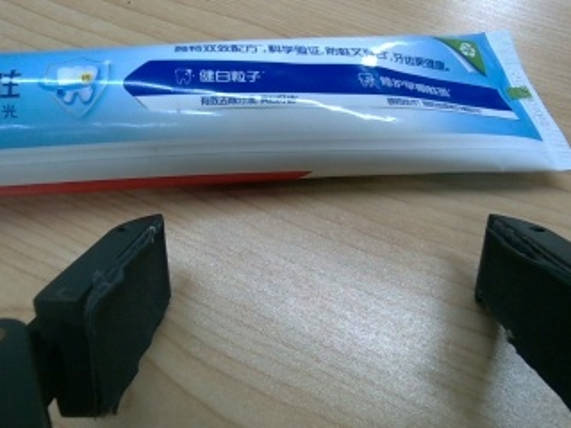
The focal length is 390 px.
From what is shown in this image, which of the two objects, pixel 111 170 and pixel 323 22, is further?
pixel 323 22

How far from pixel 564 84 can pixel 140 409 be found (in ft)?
0.559

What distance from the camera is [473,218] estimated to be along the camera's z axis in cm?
11.4

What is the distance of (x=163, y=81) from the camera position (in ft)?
0.321

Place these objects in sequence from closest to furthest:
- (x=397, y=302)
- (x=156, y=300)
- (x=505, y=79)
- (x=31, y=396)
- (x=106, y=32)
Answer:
1. (x=31, y=396)
2. (x=156, y=300)
3. (x=397, y=302)
4. (x=505, y=79)
5. (x=106, y=32)

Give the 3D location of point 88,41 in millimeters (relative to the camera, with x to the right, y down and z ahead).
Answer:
(-78, -68, 153)

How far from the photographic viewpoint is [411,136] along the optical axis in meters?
0.106

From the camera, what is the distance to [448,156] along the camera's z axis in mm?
108

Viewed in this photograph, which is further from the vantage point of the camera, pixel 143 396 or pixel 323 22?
pixel 323 22

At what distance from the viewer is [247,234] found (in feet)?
0.369

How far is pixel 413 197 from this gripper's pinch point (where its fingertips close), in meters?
0.032

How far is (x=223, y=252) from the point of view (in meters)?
0.110

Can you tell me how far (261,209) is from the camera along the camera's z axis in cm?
11.6

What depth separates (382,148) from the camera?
0.105 meters

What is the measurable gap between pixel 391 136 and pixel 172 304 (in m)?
0.074

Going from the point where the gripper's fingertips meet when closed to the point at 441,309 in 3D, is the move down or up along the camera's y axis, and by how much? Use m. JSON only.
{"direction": "down", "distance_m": 0.019}

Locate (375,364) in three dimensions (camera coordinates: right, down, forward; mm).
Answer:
(22, 37, 96)

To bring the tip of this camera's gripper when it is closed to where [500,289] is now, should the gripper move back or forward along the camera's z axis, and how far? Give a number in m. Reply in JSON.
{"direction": "back", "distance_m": 0.032}

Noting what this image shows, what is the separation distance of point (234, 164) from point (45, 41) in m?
0.110

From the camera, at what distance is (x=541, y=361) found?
0.071m

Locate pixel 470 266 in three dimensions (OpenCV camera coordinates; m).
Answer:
(0.051, 0.015, 0.107)

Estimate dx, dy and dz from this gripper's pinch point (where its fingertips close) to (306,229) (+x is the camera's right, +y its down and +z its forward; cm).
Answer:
(-0.4, -0.2, 0.1)

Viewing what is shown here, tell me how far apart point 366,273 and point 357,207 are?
0.021 meters

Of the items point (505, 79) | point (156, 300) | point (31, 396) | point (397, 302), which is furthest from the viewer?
point (505, 79)

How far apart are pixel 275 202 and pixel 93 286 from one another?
0.208ft

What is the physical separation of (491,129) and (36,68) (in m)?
0.123

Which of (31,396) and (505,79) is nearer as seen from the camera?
(31,396)
